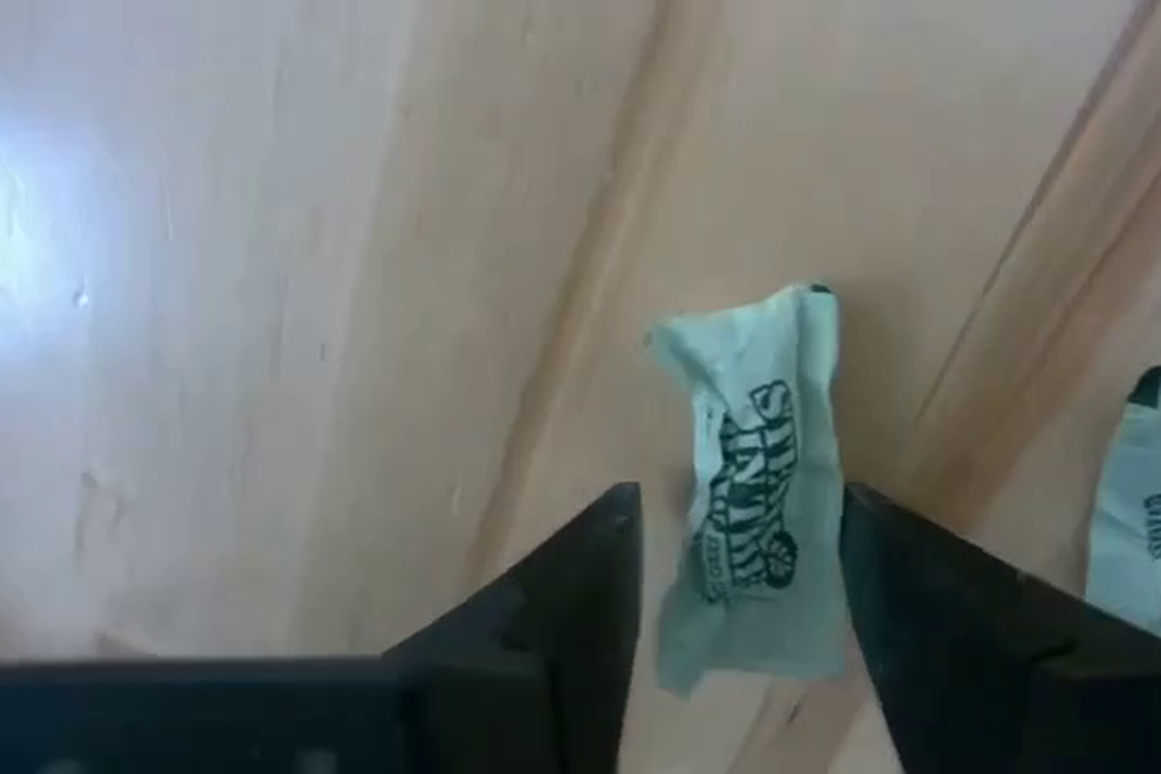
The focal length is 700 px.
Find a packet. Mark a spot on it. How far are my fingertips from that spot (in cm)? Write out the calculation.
Where the fingertips would meet: pixel (743, 517), depth ≈ 11.0 cm
Packet: pixel (742, 484), depth ≈ 9.5 cm
Ahead = object depth - fingertip depth = 9.5 - 11.0 = -1.5 cm
Right of the fingertips ≈ -0.1 cm
Down from the fingertips ≈ -0.7 cm
Distance = √(ahead² + right² + down²) = √((-1.5)² + (-0.1)² + (-0.7)²) = 1.7 cm
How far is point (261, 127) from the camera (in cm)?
10.1
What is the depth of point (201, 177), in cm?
10.4
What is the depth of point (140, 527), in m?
0.127
